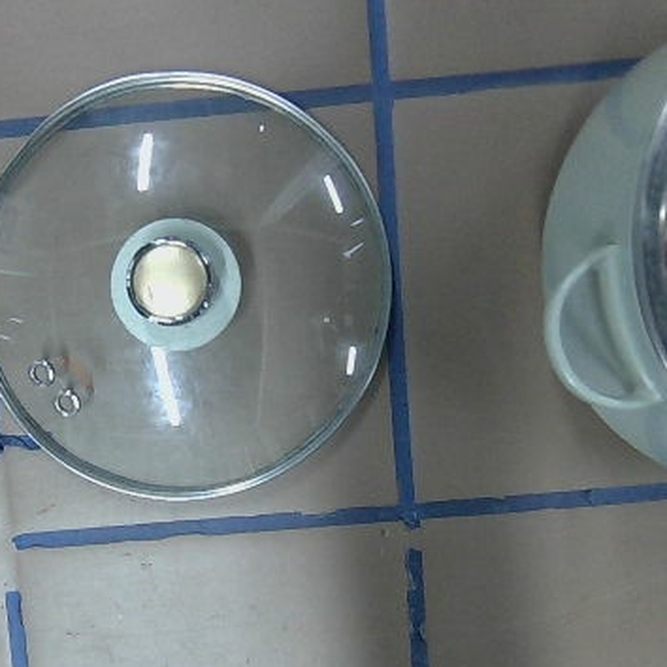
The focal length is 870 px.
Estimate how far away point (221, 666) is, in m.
0.53
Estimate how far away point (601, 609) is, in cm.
51.1
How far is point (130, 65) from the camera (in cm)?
48.8
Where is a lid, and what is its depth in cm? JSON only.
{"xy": [183, 268], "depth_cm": 43.9}
